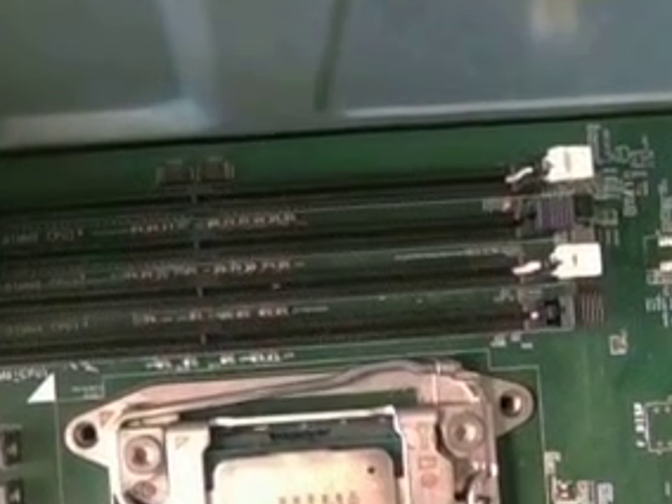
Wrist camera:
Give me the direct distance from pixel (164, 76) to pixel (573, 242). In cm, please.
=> About 9.0 centimeters.
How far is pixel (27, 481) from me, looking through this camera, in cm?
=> About 19.9 centimeters.
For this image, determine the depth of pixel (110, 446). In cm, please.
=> About 19.9 centimeters.
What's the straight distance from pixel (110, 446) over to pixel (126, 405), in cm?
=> About 0.9 centimeters.
